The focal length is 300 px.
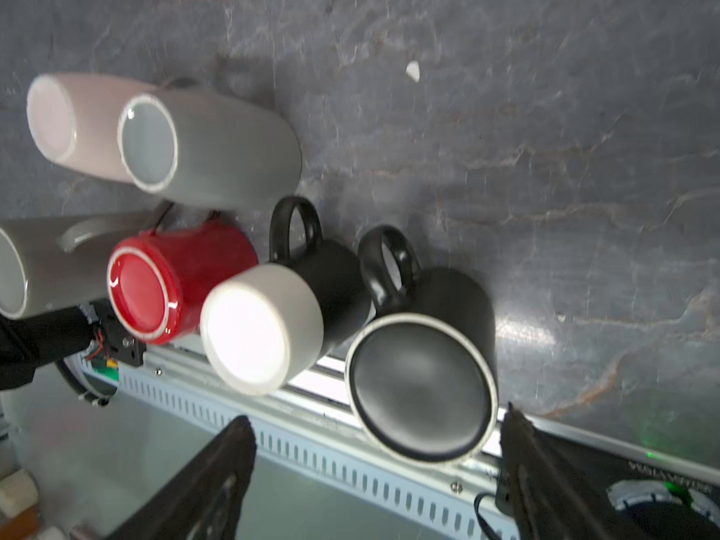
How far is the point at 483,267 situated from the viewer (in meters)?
0.221

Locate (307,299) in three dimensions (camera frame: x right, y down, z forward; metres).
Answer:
(-0.033, 0.017, 0.196)

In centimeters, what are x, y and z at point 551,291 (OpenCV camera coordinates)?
(13.5, 1.4, 20.7)

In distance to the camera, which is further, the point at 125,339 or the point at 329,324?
the point at 125,339

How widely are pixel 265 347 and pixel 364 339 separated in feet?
0.204

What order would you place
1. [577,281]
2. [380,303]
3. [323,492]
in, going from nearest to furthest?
1. [380,303]
2. [577,281]
3. [323,492]

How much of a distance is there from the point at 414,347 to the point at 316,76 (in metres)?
0.213

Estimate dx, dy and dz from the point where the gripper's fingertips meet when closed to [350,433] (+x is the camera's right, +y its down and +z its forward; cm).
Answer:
(-1.2, 9.8, 20.0)

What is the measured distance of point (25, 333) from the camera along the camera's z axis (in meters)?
0.342

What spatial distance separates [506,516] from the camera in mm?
86

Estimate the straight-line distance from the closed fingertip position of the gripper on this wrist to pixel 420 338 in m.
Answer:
0.062

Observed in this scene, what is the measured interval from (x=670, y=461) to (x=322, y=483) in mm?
289

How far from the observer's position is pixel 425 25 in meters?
0.204

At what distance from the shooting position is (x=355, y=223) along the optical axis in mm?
255

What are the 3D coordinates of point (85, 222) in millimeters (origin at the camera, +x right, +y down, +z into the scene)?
(-226, -37, 264)

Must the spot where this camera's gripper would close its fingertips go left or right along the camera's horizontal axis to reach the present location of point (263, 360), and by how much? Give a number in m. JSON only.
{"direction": "left", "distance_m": 0.061}

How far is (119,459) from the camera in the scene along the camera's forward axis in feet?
1.537

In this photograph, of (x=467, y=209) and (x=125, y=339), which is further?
(x=125, y=339)

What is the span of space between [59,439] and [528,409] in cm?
70.2

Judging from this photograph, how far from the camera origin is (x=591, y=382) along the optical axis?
208mm

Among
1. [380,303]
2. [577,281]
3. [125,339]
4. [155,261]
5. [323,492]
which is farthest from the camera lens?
[125,339]

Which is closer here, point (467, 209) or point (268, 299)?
point (268, 299)

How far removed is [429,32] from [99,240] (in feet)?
1.037

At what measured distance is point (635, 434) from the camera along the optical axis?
0.203 meters

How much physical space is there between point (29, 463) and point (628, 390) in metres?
0.896

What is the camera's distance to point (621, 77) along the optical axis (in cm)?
16.8

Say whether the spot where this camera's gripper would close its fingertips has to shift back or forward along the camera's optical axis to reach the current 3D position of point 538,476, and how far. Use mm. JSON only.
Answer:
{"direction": "back", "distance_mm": 22}
